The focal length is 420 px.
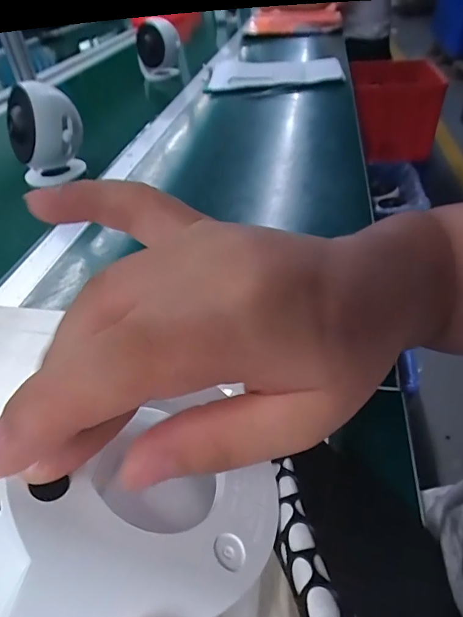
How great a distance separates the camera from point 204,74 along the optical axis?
3.253ft

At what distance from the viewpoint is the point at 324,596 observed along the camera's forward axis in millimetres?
120

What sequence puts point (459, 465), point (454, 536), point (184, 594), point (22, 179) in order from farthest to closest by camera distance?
point (459, 465) → point (22, 179) → point (454, 536) → point (184, 594)

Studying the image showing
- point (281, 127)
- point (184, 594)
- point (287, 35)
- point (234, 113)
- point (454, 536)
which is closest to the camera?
point (184, 594)

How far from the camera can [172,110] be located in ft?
3.781

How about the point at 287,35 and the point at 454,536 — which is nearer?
the point at 454,536

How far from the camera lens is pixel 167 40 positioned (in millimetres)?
977

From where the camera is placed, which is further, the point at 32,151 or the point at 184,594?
the point at 32,151

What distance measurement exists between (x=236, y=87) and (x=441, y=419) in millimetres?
954

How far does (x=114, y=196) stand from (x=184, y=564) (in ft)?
0.362

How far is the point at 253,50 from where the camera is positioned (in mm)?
1723

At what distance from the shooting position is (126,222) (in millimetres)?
133

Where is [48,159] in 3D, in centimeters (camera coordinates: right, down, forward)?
(-26.0, -21.2, 59.2)

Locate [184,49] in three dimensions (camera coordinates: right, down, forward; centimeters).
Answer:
(-22.3, -122.1, 196.0)

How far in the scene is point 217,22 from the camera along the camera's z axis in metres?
1.652

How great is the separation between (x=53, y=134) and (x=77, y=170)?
0.096 meters

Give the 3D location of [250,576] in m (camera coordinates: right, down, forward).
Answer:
(0.006, 0.081, 0.126)

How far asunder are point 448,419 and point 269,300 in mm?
1135

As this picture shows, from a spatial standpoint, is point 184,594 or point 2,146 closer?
point 184,594

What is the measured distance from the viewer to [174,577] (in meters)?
0.116

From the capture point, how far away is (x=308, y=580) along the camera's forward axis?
0.124m

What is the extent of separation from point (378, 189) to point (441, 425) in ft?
3.387

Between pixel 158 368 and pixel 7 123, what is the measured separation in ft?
2.092
